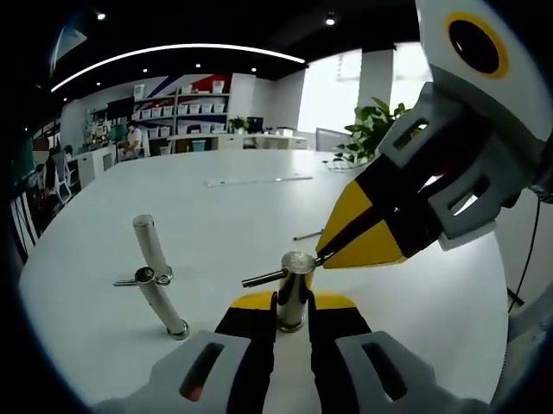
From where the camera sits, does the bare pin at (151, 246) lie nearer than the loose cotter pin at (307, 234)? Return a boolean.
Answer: true
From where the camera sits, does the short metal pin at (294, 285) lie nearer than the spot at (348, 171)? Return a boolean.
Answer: true
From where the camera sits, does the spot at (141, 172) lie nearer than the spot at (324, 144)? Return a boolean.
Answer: true
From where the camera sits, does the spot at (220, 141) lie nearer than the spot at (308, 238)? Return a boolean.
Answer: false
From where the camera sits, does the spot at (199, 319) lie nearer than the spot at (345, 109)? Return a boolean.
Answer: true
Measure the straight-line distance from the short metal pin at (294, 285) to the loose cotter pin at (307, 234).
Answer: 0.15 metres
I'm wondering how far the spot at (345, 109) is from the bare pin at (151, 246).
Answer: 3.84 metres
